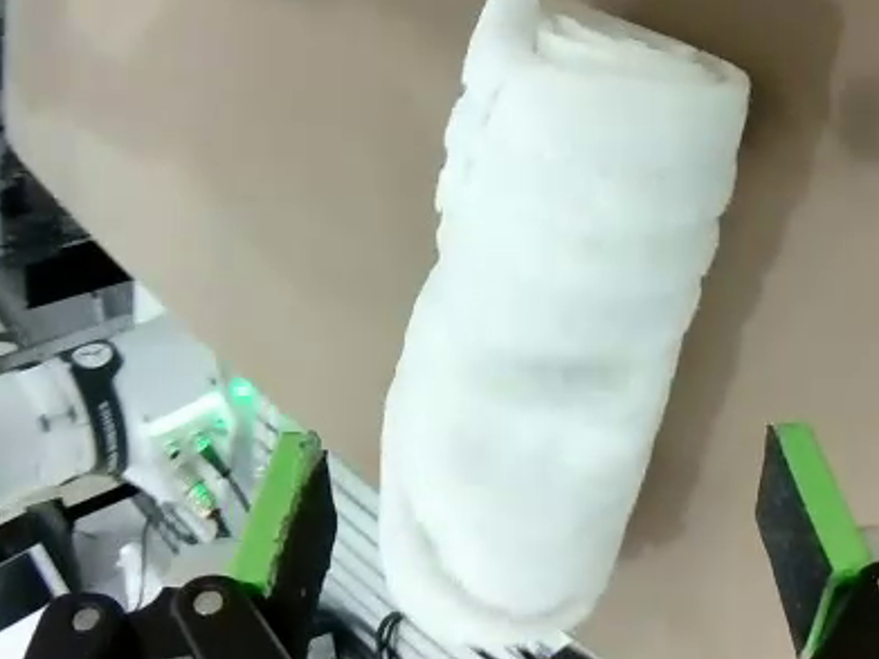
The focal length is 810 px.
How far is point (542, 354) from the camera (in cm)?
21.6
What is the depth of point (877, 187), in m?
0.22
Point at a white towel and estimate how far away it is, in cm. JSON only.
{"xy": [560, 372], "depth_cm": 21.8}
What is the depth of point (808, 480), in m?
0.13
